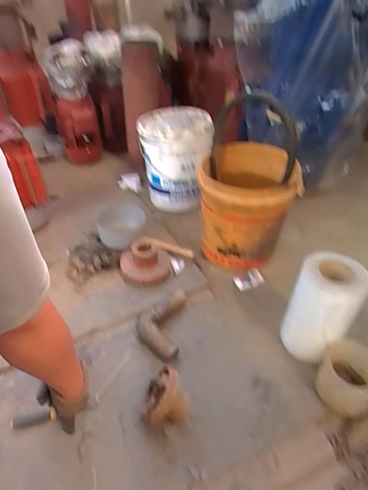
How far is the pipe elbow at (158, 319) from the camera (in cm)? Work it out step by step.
Edge pixels: (178, 290), (168, 362)
Real size ≈ 19.9 cm
Size in pixels = √((178 - 168)² + (362 - 290)²) = 73 px
Focal length ≈ 330 px
Distance from the camera = focal length × real size / size in pixels = 330 × 19.9 / 73 = 90.0 cm
